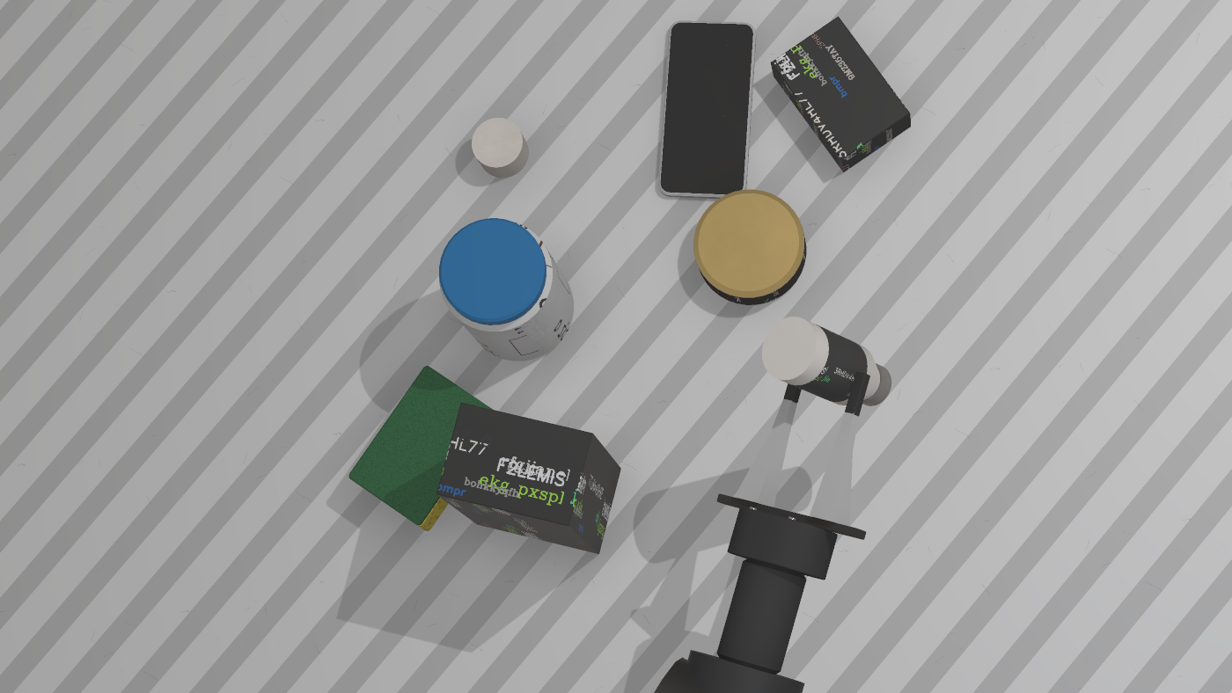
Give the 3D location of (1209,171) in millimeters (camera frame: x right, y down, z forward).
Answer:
(452, -133, 1958)

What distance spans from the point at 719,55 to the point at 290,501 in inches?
19.01

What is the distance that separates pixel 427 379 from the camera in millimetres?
1959

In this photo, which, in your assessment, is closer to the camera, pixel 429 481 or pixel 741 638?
pixel 741 638

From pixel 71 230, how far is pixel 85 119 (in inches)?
3.67

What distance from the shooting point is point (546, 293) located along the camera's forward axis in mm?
1879

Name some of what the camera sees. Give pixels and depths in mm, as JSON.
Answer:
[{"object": "phone", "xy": [707, 109], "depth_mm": 2008}, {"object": "box", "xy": [840, 94], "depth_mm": 1967}]

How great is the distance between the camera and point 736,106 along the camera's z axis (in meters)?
2.006

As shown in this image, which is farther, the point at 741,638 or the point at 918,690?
the point at 918,690

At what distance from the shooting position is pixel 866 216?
1.984 meters

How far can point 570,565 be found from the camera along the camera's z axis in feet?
6.427

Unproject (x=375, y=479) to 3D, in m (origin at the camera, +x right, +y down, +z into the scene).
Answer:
(-0.182, 0.101, 1.949)

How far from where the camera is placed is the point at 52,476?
202.4 cm

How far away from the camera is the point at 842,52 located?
6.474 feet

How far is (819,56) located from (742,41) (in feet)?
0.238

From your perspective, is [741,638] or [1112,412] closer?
[741,638]

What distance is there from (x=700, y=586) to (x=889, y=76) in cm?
42.3

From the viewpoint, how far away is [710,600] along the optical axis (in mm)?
1940
